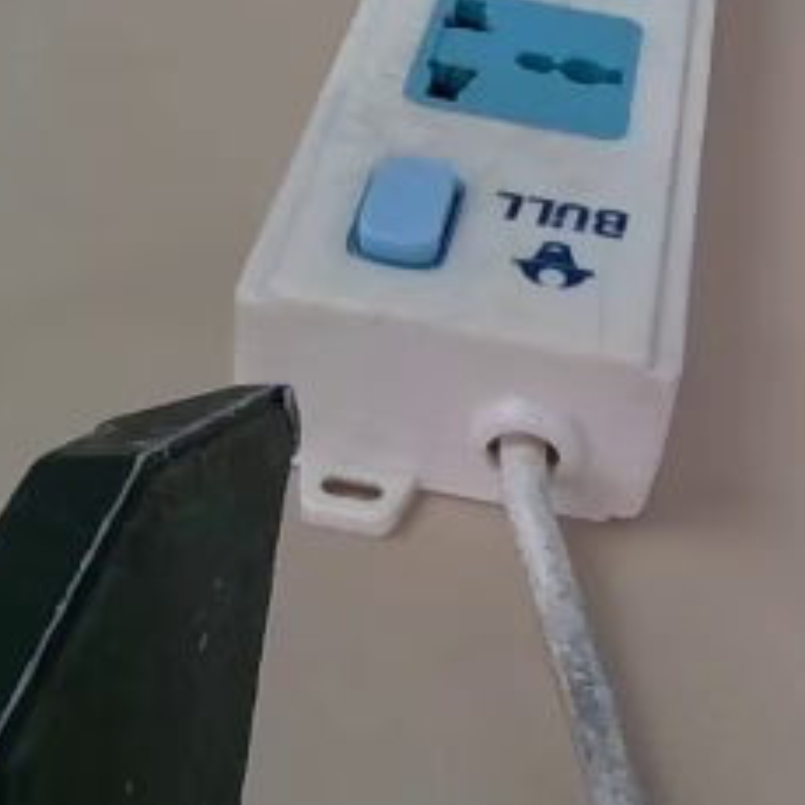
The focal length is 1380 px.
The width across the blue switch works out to 12 mm.
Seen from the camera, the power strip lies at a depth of 185 mm.
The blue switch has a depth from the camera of 184 mm.
